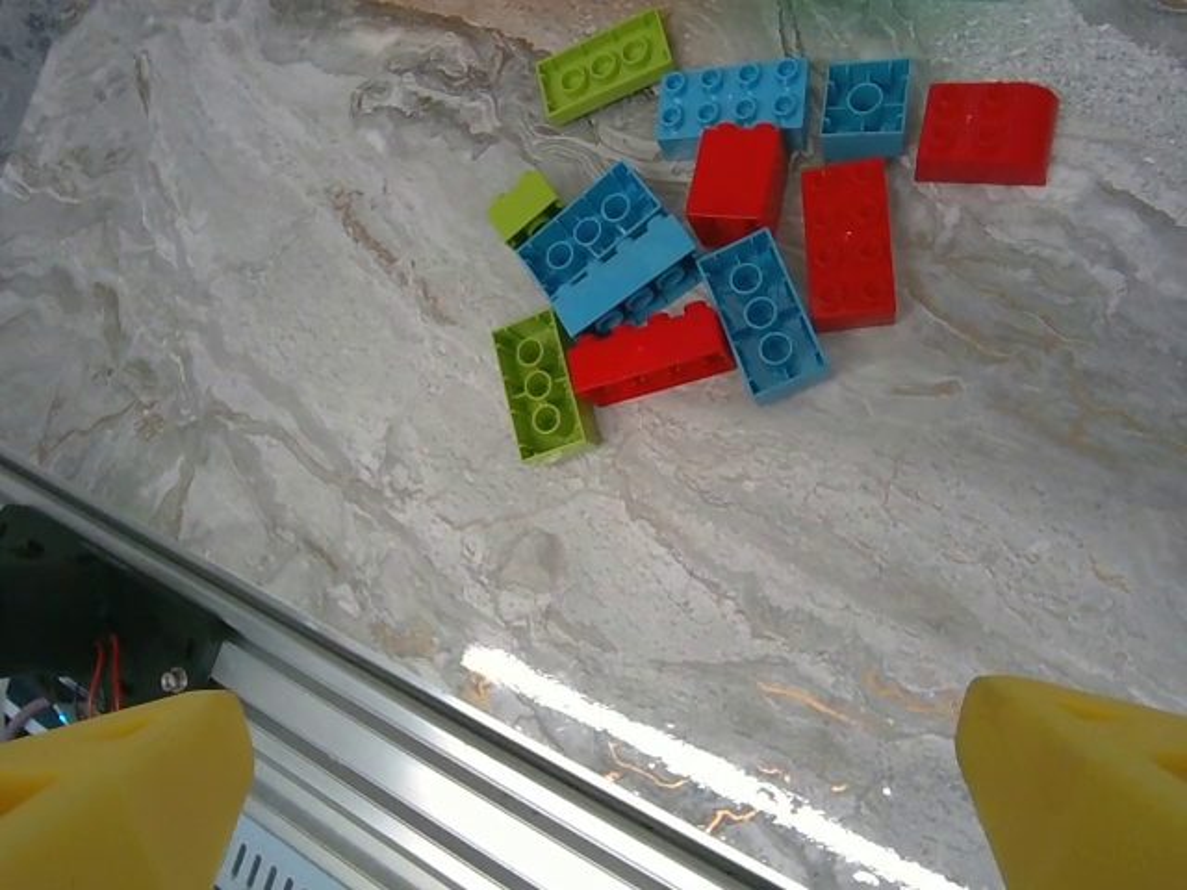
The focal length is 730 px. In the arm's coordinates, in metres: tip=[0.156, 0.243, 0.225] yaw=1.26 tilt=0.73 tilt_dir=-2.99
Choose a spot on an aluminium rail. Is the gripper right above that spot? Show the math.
Aluminium rail: at (334, 724)
Going straight down, the gripper lands at: (801, 632)
Offset right in the image ≈ -0.228 m
Offset up in the image ≈ -0.046 m
Image right, in the arm's axes = (cos(yaw), sin(yaw)) = (cos(1.26), sin(1.26)) = (0.306, 0.952)
Image up, in the arm's axes = (-sin(yaw), cos(yaw)) = (-0.952, 0.306)
Move = offset right · image right + offset up · image up = -0.228 · (0.306, 0.952) + (-0.046) · (-0.952, 0.306) = (-0.026, -0.231) m
Goal = tip + move = (0.156, 0.243) + (-0.026, -0.231) = (0.130, 0.012) m
Length of the move = √((-0.026)² + (-0.231)²) = 0.232 m
Lined up (within 0.02 m)? 0.232 ≥ 0.02, so no
